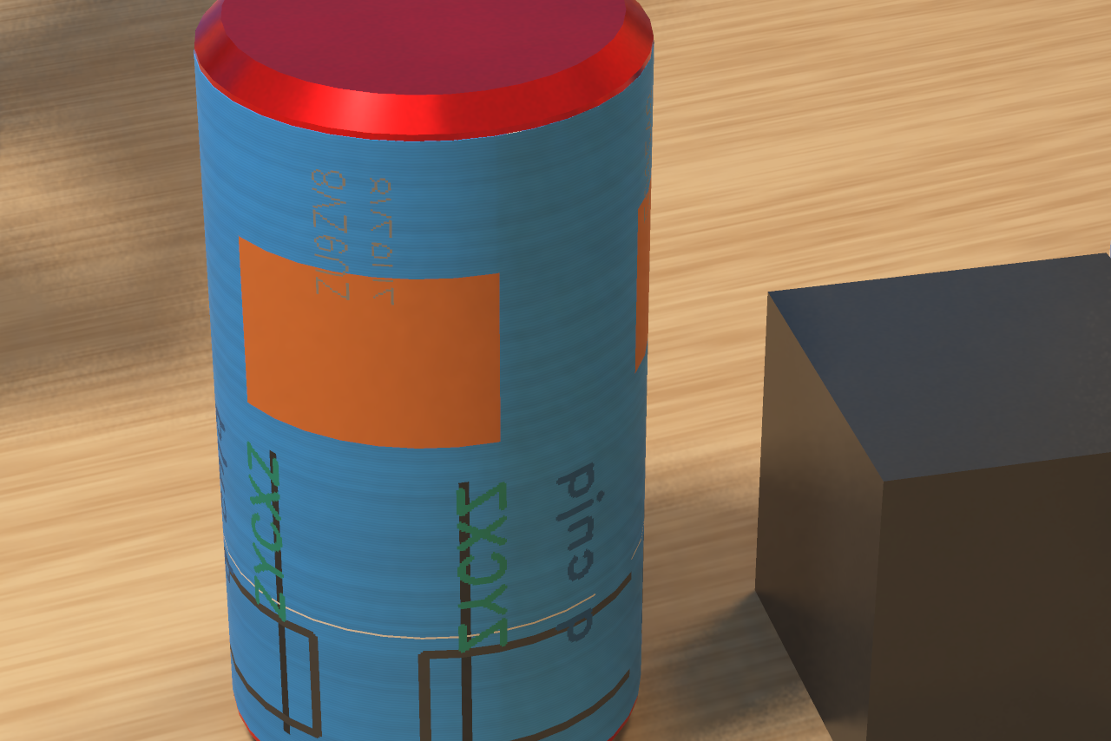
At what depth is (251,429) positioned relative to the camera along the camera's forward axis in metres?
0.460

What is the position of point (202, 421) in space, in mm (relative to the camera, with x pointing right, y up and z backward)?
(-66, -9, -584)

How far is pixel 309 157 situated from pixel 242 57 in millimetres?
19

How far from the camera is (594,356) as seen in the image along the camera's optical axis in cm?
45.3

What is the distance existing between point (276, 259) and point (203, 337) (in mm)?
174

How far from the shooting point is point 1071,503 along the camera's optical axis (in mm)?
469

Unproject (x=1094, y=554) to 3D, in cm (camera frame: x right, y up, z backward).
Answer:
(8.2, -2.8, -47.4)

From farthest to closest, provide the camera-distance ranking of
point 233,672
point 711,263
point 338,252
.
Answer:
point 711,263
point 233,672
point 338,252

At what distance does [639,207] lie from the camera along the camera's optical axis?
1.484ft

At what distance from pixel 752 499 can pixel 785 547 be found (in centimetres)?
4.8

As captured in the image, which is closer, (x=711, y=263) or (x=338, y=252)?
(x=338, y=252)

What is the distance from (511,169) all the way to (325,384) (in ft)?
0.143

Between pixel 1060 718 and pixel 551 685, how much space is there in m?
0.081

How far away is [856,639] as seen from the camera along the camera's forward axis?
0.481 m

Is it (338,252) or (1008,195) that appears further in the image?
(1008,195)

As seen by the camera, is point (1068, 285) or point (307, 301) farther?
point (1068, 285)

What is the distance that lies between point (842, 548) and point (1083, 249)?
181 mm

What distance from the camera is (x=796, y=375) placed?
1.629 feet

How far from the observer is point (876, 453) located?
0.465m

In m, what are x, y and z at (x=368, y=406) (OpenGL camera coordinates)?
(-0.027, -0.005, -0.445)

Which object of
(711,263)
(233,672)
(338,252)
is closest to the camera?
(338,252)

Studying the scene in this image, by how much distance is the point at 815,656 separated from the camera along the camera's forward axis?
505 millimetres

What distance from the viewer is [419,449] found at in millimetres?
448
